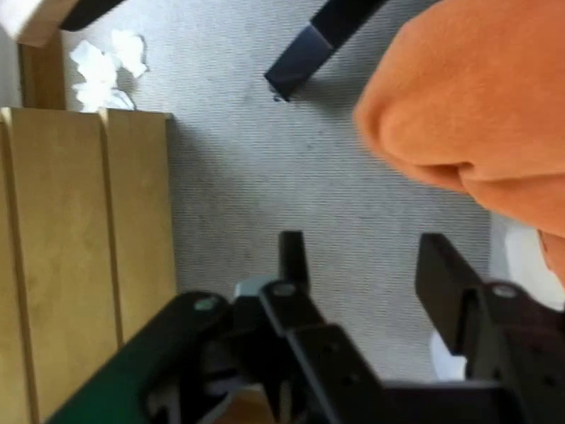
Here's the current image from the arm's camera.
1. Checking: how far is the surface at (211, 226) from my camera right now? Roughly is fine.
Approx. 125cm
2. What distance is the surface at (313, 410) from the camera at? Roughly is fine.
Approx. 9cm
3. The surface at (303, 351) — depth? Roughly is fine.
Approx. 10cm
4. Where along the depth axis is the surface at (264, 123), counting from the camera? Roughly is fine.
Approx. 117cm
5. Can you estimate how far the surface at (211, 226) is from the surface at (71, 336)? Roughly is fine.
Approx. 45cm
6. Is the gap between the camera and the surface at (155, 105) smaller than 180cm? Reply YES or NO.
YES
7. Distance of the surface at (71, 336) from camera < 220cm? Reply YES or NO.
YES
